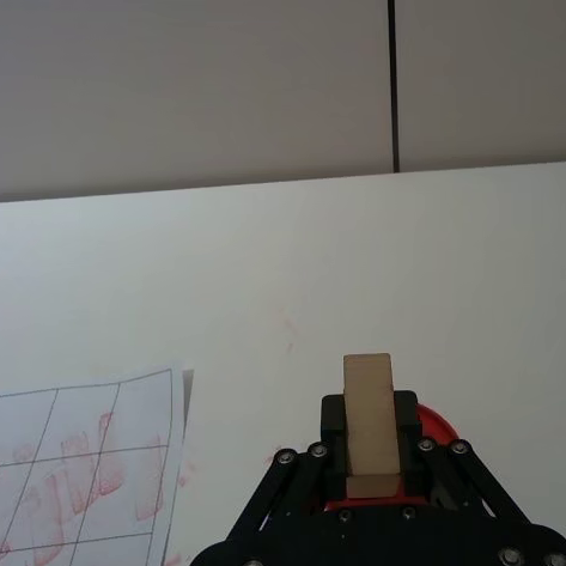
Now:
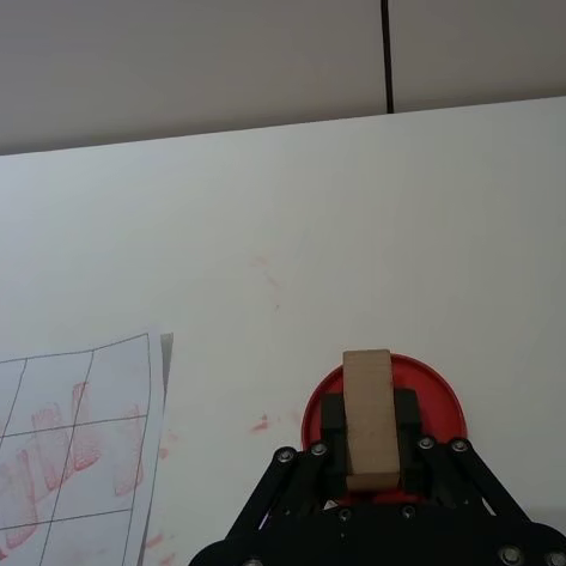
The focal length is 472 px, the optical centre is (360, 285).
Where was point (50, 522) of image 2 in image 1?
[76, 543]
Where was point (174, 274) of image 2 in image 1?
[195, 315]
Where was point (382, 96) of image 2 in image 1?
[389, 156]
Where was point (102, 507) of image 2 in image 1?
[124, 530]
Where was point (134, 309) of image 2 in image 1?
[158, 346]
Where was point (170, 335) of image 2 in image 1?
[191, 372]
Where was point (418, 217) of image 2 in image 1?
[420, 268]
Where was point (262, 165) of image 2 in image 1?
[279, 217]
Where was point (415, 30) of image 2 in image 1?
[420, 101]
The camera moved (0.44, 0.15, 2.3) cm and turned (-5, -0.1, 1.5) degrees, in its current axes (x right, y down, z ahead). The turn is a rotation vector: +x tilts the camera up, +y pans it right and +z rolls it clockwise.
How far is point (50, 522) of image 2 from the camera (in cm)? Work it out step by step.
Match in image 1: (76, 543)
Lens distortion: small
Without the rotation = (76, 543) rotated by (5, 0.1, -1.5) degrees = (95, 498)
Parallax in x = 95 − 50 = 45 px
Pixels from centre = 95 − 360 = -265 px
Depth = (focal length × move right − pixels from centre × move ahead) ÷ parallax = (472 × 0.44 − (-265) × 2.3) ÷ 45 = (207.68 − (-609.5)) ÷ 45 = 817.18 ÷ 45 = 18.2 cm
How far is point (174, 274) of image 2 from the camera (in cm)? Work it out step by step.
Match in image 1: (195, 315)
Lens distortion: small
Without the rotation = (195, 315) rotated by (5, 0.1, -1.5) degrees = (197, 278)
Parallax in x = 197 − 174 = 23 px
Pixels from centre = 197 − 360 = -163 px
Depth = (focal length × move right − pixels from centre × move ahead) ÷ parallax = (472 × 0.44 − (-163) × 2.3) ÷ 23 = (207.68 − (-374.9)) ÷ 23 = 582.58 ÷ 23 = 25.3 cm
